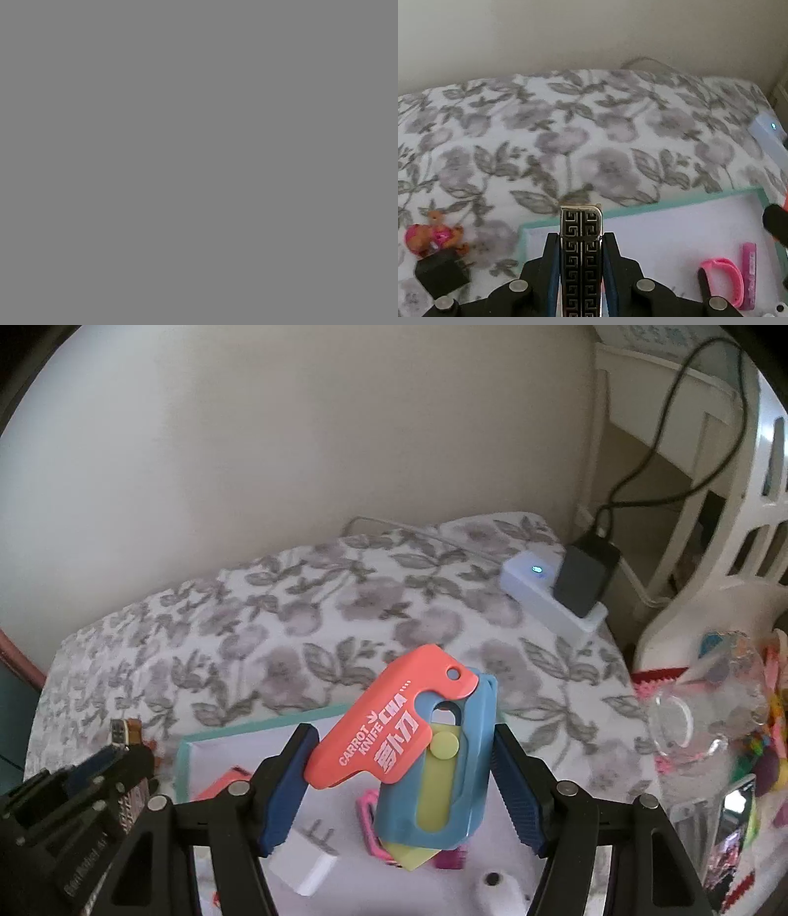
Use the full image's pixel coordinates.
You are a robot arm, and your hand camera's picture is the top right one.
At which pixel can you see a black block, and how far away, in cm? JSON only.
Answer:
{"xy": [443, 272], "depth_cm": 18.4}

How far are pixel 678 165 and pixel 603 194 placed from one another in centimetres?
10.3

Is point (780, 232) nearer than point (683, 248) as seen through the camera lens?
Yes

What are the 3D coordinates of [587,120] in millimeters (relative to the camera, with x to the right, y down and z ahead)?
(-7, -52, 335)

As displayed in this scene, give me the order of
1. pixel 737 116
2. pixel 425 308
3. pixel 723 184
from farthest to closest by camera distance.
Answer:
pixel 737 116, pixel 723 184, pixel 425 308

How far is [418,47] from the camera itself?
13.75 inches

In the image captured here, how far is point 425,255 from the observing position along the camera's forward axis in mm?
207

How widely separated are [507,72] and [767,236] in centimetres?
50.3

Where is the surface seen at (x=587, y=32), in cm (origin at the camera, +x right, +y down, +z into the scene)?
(-0.7, -22.1, 38.2)

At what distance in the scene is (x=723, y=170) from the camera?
0.962 feet

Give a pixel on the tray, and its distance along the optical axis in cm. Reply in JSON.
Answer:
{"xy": [657, 209], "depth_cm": 24.2}

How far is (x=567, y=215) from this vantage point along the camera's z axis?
0.11m

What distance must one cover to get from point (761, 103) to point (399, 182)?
2.133ft

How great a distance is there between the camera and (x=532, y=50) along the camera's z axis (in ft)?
1.31

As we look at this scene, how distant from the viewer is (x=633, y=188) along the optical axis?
276 millimetres

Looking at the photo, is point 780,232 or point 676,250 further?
point 676,250

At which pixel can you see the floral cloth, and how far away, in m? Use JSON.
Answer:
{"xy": [500, 152], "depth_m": 0.306}

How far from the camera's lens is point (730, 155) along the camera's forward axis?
307mm

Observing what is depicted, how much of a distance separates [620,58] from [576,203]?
0.29 m

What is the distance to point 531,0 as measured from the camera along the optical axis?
0.33 meters
